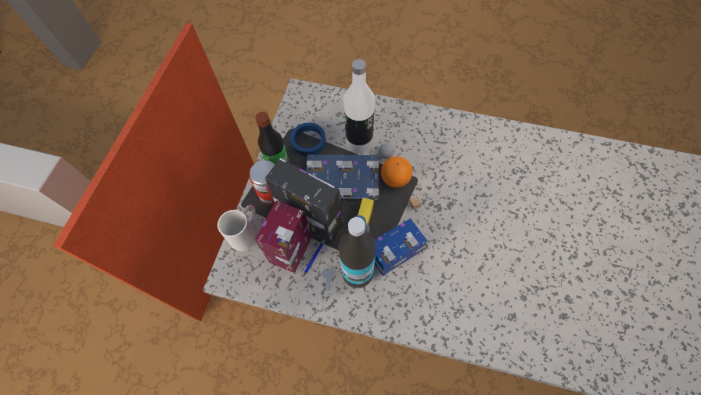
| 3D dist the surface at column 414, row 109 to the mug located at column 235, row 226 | 60 cm |
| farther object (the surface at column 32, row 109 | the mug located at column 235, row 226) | the surface at column 32, row 109 |
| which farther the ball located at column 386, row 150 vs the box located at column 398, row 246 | the ball |
